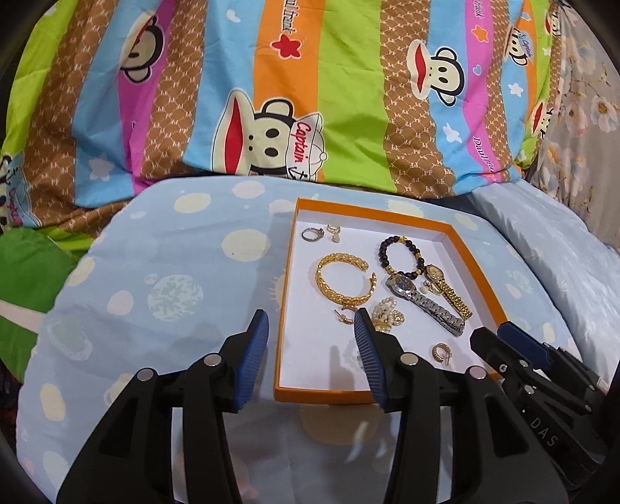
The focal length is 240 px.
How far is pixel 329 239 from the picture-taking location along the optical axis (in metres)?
0.263

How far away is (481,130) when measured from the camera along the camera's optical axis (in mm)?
504

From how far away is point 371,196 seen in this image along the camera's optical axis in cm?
36.4

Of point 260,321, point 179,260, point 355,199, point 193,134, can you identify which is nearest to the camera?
point 260,321

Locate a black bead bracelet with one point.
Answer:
[399, 252]

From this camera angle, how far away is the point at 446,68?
1.365 ft

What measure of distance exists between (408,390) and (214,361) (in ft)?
0.214

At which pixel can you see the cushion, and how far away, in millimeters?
(155, 271), 191 millimeters

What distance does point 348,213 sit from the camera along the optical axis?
0.275 meters

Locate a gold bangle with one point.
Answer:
[341,279]

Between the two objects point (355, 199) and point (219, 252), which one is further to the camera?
point (355, 199)

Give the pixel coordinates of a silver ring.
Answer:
(312, 233)

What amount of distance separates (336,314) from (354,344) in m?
0.031

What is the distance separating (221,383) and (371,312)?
6.01 inches

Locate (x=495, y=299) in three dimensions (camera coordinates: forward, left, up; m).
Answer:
(0.183, -0.187, -0.047)

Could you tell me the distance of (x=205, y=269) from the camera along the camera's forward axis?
20.5 cm

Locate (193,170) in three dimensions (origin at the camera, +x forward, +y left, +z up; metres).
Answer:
(0.383, 0.213, 0.150)

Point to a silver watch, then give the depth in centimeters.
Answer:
(422,299), 20.6 centimeters

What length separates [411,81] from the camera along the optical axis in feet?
1.389

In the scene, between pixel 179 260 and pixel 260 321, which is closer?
pixel 260 321

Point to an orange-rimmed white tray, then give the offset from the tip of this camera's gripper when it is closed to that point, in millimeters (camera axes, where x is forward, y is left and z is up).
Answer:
(426, 243), offset (157, -154, 46)

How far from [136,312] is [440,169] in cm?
53.4

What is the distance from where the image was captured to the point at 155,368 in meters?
0.127
